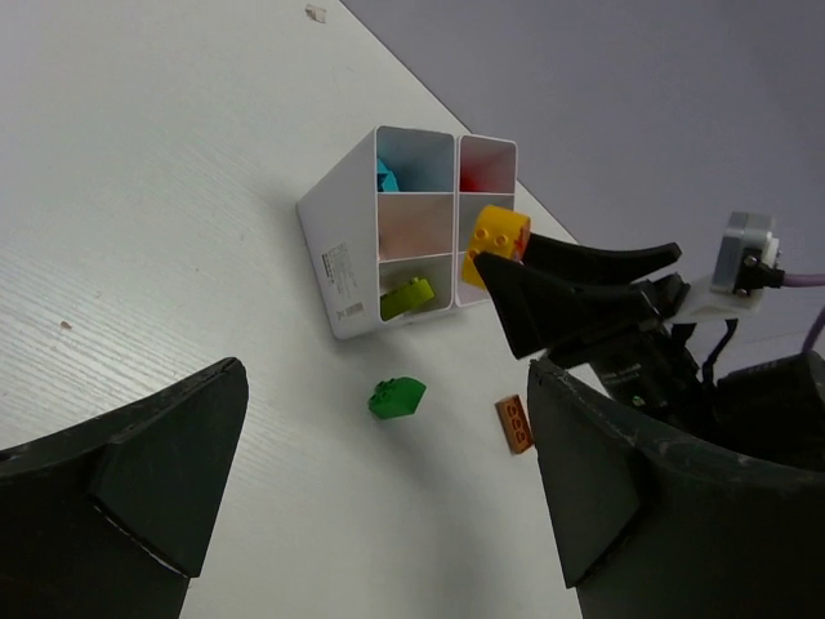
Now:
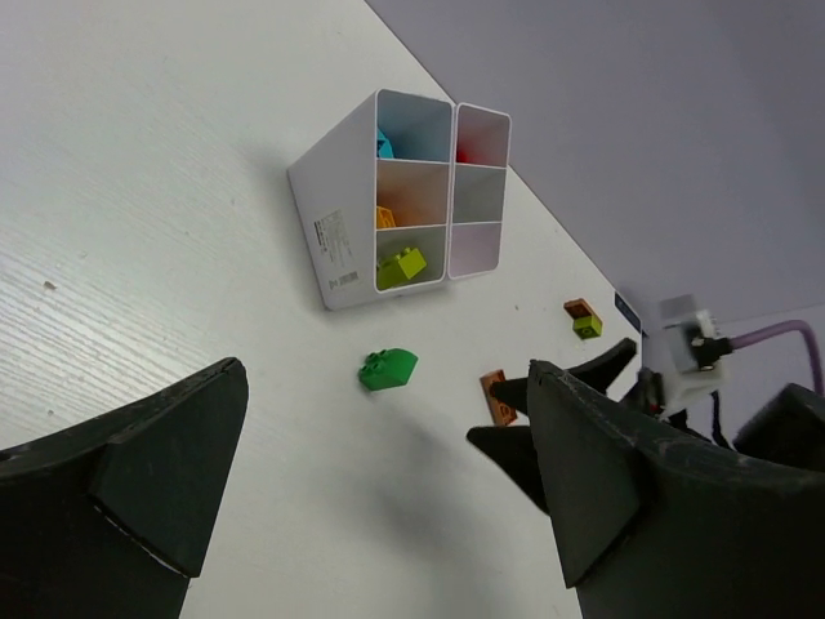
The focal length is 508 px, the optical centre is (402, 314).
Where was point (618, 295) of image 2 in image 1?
hidden
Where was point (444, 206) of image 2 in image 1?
[449, 235]
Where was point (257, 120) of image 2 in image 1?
[266, 158]
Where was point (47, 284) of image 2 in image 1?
[63, 324]
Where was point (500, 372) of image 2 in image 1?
[516, 397]
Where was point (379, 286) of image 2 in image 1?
[383, 317]
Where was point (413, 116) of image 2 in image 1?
[415, 149]
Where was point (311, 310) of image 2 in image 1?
[320, 340]
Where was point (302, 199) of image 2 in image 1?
[310, 232]
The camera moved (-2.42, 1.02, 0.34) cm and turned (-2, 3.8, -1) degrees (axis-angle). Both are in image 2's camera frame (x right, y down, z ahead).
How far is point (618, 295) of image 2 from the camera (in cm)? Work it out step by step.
Same point in image 1: hidden, so can't triangulate
Depth by eye: about 93.8 cm
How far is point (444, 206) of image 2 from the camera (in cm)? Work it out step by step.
Same point in image 1: (449, 235)
Lens distortion: small
Corrected for the turn = (449, 235) rotated by (2, -3.8, 1) degrees = (417, 218)
Disparity in x = 417 - 444 = -27 px
Pixels from centre = 417 - 402 = 15 px
Depth = (focal length * move right - pixels from centre * move ahead) / disparity = (508 * (-2.42) - 15 * 0.34) / (-27) = (-1229.36 - 5.1) / (-27) = -1234.46 / (-27) = 45.7 cm
